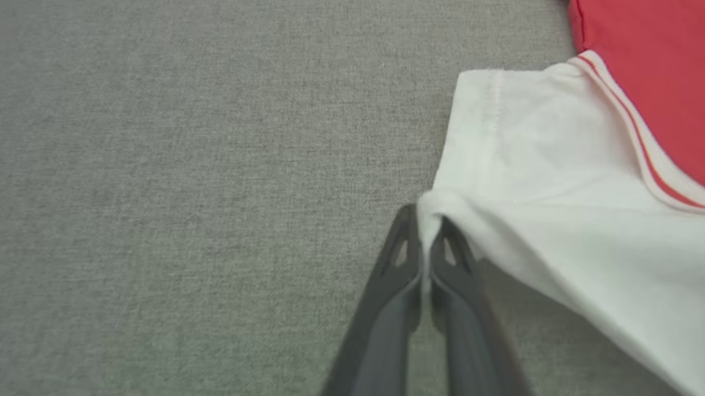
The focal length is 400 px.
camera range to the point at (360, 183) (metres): 0.146
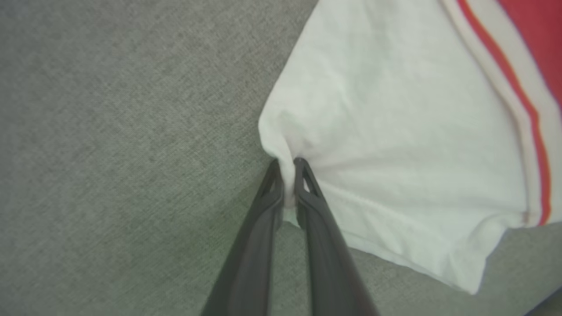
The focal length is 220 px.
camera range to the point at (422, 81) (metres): 0.091
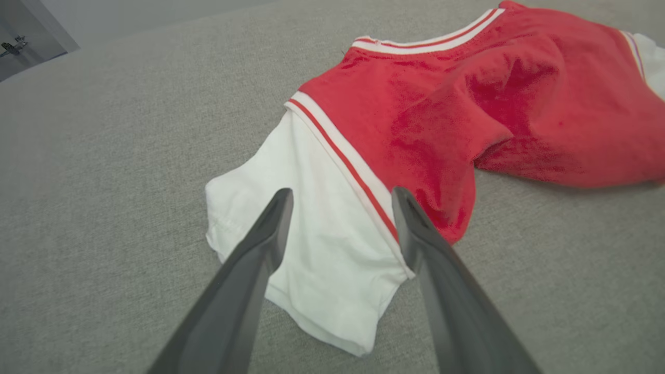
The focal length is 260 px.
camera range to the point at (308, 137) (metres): 0.178
